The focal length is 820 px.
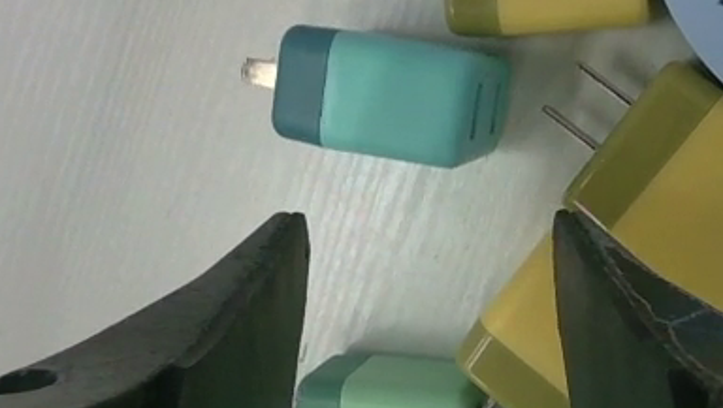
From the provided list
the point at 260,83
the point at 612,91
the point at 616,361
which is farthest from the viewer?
the point at 260,83

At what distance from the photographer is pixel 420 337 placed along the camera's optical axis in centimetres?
22.3

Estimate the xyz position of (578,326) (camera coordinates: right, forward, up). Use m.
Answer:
(0.031, 0.116, -0.017)

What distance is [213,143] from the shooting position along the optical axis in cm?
24.3

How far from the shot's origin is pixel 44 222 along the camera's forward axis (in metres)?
0.274

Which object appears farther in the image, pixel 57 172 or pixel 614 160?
pixel 57 172

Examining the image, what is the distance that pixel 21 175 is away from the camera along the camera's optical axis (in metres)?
0.275

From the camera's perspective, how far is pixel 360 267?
0.228m

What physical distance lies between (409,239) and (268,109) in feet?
0.180

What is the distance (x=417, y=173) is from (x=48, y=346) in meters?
0.144

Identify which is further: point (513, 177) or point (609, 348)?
point (513, 177)

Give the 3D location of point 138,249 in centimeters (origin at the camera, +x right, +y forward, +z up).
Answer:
(-6.8, 25.9, -1.3)

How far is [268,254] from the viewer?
12.0 centimetres

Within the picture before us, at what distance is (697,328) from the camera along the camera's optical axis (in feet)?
0.289

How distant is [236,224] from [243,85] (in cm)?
4.1

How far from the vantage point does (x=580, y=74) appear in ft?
0.637

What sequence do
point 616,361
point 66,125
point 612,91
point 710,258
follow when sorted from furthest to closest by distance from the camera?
point 66,125, point 612,91, point 710,258, point 616,361

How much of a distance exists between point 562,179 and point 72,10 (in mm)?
160

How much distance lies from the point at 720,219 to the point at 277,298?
0.311 ft

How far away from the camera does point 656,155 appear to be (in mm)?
164

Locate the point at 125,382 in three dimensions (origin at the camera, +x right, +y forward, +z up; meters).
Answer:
(-0.021, 0.077, -0.016)

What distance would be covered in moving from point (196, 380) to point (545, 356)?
0.114 metres
